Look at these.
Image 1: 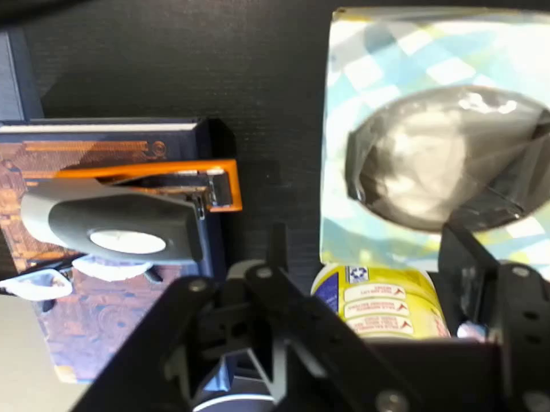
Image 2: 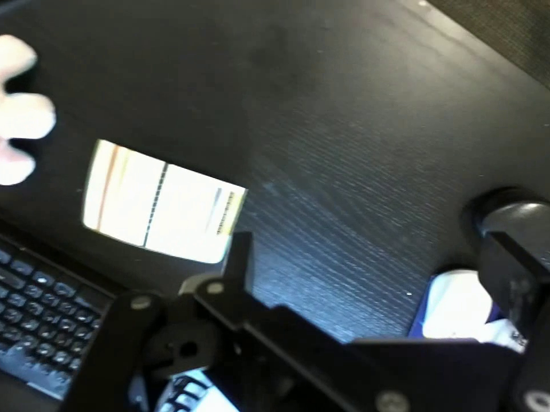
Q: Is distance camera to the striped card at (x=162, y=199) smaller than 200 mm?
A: Nope
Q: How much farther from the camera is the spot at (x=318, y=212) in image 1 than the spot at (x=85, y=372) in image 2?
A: 254 mm
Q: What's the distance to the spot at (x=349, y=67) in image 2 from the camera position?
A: ~384 mm
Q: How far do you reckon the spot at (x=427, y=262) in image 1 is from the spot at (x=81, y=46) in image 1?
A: ~276 mm
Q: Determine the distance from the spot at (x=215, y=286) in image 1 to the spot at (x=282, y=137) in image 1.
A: ~213 mm
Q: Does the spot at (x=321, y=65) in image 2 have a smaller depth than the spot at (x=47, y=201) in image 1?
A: Nope
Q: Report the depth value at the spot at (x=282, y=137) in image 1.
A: ~316 mm
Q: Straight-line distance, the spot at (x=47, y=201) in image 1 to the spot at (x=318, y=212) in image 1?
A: ~191 mm
